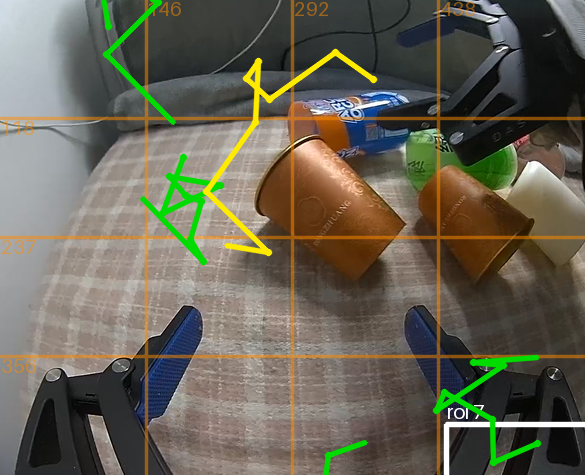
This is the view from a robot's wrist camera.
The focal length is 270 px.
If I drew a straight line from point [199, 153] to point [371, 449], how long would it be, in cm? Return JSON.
{"value_cm": 29.7}
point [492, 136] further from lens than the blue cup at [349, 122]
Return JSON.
{"value": false}
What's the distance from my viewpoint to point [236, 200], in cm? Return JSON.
{"value_cm": 22.8}
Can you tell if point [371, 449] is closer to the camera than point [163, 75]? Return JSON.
{"value": true}
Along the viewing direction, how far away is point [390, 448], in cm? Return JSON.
{"value_cm": 11.6}
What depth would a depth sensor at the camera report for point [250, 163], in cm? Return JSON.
{"value_cm": 25.6}
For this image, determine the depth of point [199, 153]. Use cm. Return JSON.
{"value_cm": 26.8}
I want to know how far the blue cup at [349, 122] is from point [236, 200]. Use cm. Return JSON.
{"value_cm": 11.7}
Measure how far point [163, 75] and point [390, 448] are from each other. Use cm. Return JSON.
{"value_cm": 46.1}
